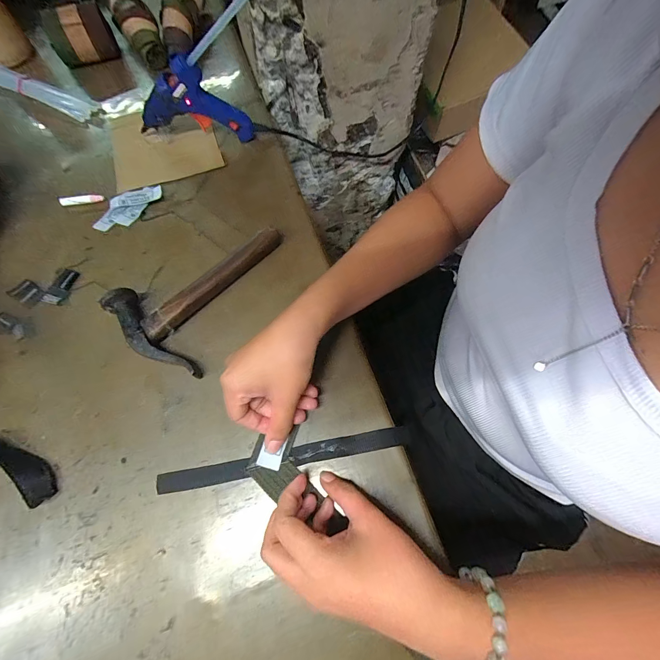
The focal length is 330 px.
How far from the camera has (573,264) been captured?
0.627 ft

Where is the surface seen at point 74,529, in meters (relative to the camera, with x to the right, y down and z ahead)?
(-0.212, 0.166, 0.272)

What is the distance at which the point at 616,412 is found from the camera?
0.580 feet

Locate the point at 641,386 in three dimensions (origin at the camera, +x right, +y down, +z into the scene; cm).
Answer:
(15.9, 2.9, 16.6)

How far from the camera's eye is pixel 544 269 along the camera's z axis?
8.11 inches

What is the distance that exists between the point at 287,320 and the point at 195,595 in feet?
0.74

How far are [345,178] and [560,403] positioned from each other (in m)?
0.48

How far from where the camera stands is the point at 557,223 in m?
0.20

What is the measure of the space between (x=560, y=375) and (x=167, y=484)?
312 millimetres

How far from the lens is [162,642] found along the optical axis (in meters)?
0.24

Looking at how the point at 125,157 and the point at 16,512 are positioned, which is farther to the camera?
the point at 125,157

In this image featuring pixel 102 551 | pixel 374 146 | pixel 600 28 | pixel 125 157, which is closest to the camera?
pixel 600 28

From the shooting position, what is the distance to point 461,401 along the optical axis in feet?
1.22

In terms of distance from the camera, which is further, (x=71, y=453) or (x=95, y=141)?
(x=95, y=141)

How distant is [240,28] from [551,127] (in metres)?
0.38

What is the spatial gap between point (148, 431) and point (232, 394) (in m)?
0.11

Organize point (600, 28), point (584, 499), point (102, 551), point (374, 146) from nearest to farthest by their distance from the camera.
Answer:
point (600, 28) → point (584, 499) → point (102, 551) → point (374, 146)

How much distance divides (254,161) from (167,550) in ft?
1.41

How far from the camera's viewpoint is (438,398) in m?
0.41

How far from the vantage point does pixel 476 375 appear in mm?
326

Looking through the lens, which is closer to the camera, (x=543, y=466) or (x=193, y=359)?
(x=543, y=466)

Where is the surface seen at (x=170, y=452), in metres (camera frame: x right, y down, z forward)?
(-0.143, 0.110, 0.294)

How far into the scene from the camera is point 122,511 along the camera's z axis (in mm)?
276
